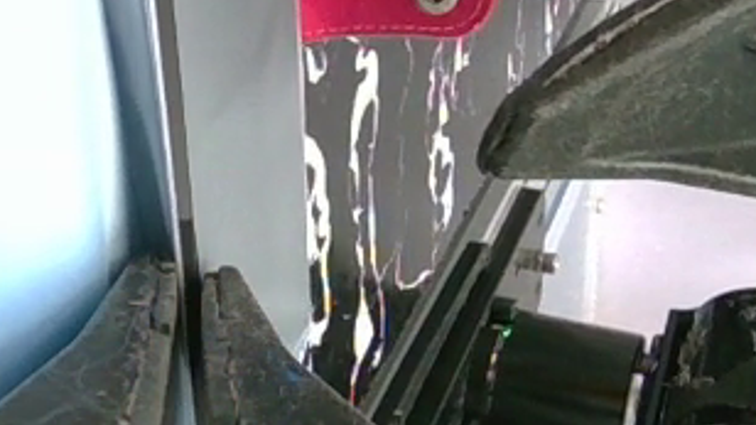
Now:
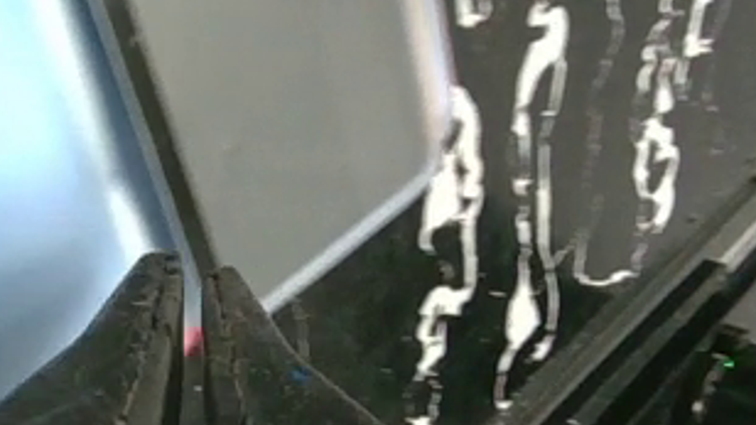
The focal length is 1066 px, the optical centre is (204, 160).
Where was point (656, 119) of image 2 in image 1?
[439, 131]
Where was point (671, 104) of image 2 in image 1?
[448, 116]
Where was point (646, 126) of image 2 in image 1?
[434, 139]
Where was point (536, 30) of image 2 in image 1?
[360, 74]
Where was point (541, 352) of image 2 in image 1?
[376, 359]
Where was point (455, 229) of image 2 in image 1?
[316, 267]
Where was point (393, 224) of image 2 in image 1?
hidden
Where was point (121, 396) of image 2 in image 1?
on the gripper
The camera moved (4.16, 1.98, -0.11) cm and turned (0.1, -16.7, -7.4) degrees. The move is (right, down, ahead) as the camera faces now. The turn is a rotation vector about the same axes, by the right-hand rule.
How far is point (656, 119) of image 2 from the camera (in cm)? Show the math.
Same point in image 1: (439, 131)
Lens distortion: small
Without the rotation = (439, 131) rotated by (-0.1, 16.7, 7.4) degrees = (799, 185)
Shift in x = 799 - 656 = 143 px
Pixels from centre = 799 - 204 = 595 px
Depth = (focal length × move right - pixels from centre × move ahead) / shift = (1066 × 4.16 - 595 × (-0.11)) / 143 = (4434.56 - (-65.45)) / 143 = 4500.01 / 143 = 31.5 cm
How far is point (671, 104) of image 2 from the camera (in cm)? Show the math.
Same point in image 1: (448, 116)
Lens distortion: small
Without the rotation = (448, 116) rotated by (-0.1, 16.7, 7.4) degrees = (813, 170)
Shift in x = 813 - 671 = 142 px
Pixels from centre = 813 - 204 = 609 px
Depth = (focal length × move right - pixels from centre × move ahead) / shift = (1066 × 4.16 - 609 × (-0.11)) / 142 = (4434.56 - (-66.99)) / 142 = 4501.55 / 142 = 31.7 cm
